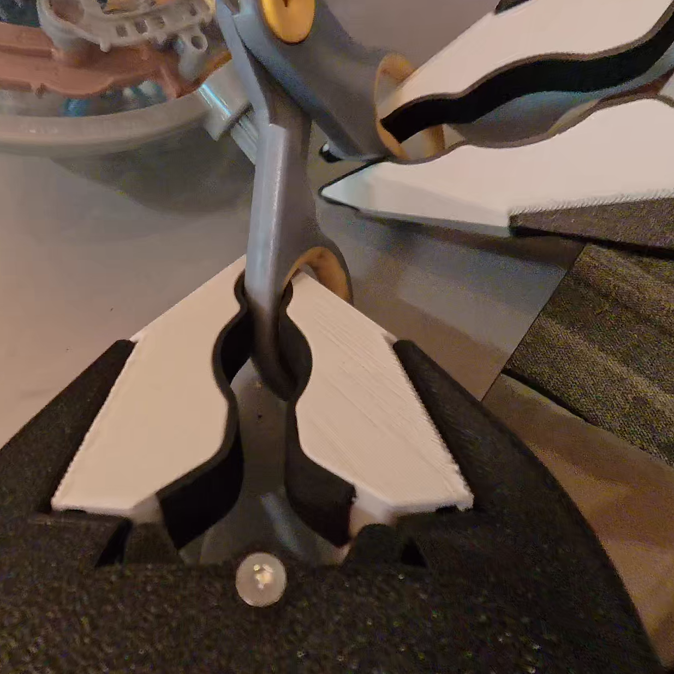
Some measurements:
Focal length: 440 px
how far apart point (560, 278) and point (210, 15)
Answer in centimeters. approximately 15.5 centimetres
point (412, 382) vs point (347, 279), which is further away point (347, 279)
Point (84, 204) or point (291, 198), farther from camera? point (84, 204)
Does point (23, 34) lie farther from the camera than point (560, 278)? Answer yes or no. no
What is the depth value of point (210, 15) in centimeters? approximately 10.3 centimetres
